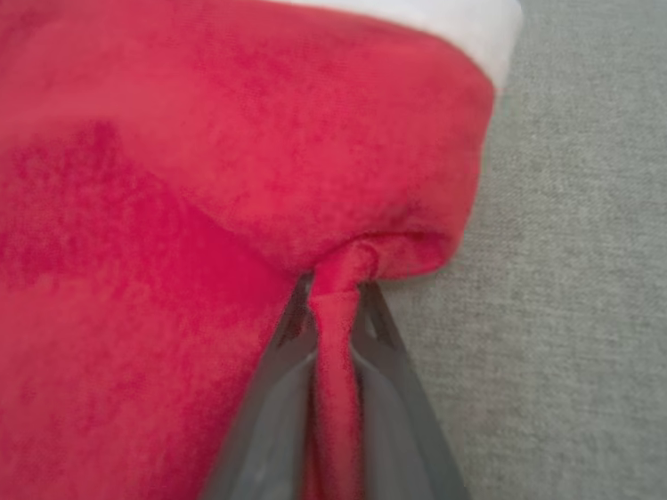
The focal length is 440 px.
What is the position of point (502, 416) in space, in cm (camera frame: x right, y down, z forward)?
(3.6, 3.5, 8.7)

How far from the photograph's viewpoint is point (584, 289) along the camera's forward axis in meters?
0.099

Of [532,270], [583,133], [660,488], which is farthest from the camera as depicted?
[583,133]

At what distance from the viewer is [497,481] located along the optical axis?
8.2cm

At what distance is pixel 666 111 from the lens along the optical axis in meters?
0.124

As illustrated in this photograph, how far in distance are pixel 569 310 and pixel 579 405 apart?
0.85 inches

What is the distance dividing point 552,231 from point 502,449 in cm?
5.5

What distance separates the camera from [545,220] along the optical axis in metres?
0.110

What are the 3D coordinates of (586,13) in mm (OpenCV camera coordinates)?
(93, -87, 156)

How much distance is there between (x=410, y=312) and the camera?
10.2cm

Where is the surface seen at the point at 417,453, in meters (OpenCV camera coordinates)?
(0.012, 0.029, 0.061)

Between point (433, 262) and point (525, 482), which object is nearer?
point (525, 482)

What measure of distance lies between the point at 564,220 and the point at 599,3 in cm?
10.6

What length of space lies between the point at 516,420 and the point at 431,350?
0.022 metres

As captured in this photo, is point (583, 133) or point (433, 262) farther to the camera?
point (583, 133)

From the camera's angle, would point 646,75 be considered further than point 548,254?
Yes

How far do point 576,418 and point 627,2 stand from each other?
0.158m

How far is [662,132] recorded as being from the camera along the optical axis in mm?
120

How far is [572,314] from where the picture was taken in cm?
9.6

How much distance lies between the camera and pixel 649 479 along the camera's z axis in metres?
0.078

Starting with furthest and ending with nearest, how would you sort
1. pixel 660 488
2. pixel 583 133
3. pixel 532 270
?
pixel 583 133, pixel 532 270, pixel 660 488

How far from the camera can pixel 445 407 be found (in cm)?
9.0
